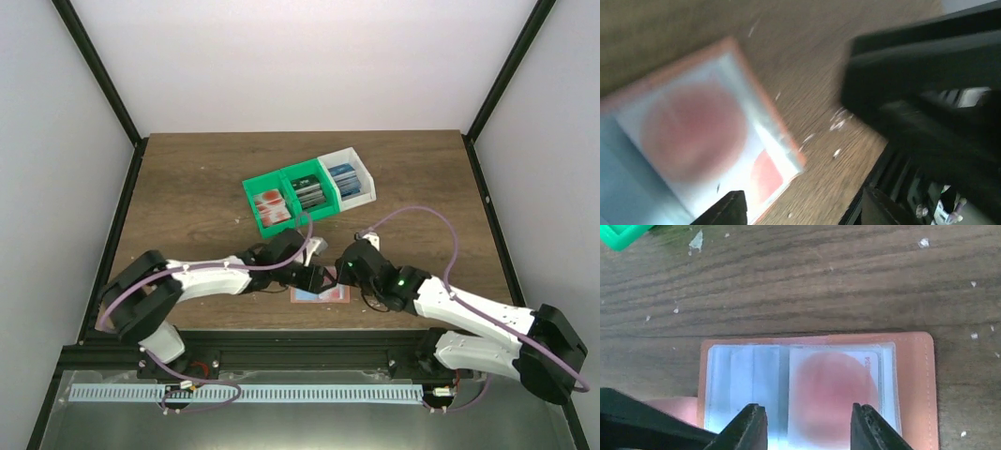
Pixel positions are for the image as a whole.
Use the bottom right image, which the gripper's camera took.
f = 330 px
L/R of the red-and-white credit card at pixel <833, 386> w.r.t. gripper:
Right.
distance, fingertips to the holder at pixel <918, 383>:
10 centimetres.
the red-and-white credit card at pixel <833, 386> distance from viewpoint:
19 centimetres.
